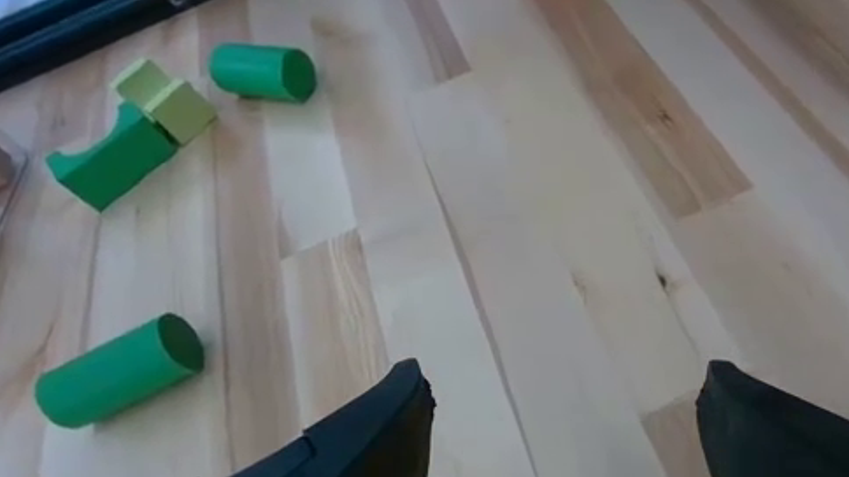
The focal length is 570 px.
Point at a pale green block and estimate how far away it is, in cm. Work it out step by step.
Location: (179, 109)
Edges: (163, 129), (197, 93)
Span in pixels = sqrt((197 - 163)^2 + (129 - 93)^2) = 50 px
Actual span: about 3.0 cm
Distance = focal length * actual span / span in pixels = 570 * 3.0 / 50 = 34.2 cm
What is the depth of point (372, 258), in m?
0.278
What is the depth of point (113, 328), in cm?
29.5
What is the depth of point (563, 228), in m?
0.260
